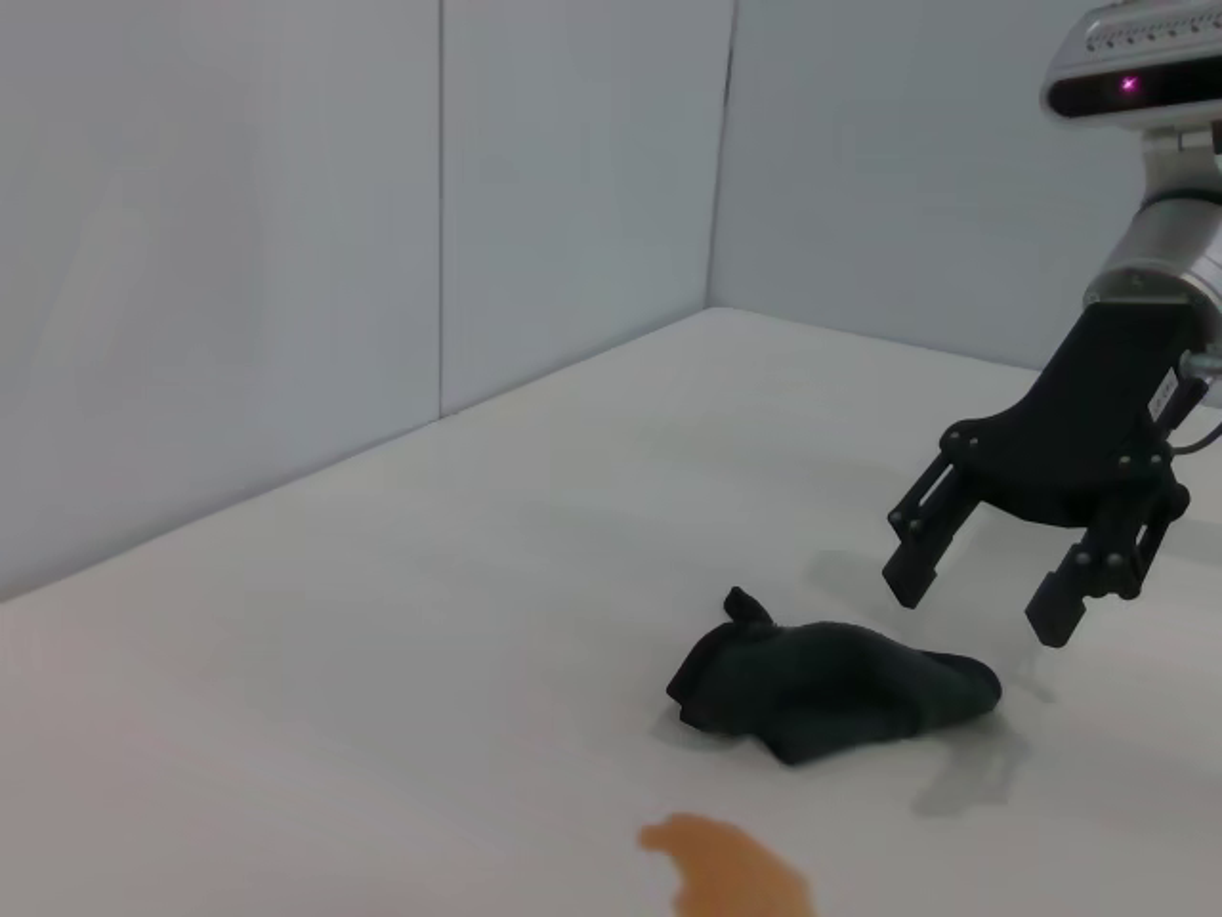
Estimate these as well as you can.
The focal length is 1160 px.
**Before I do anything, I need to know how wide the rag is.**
2.3 inches

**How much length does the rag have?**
4.4 inches

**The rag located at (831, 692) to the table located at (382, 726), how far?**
7.2 inches

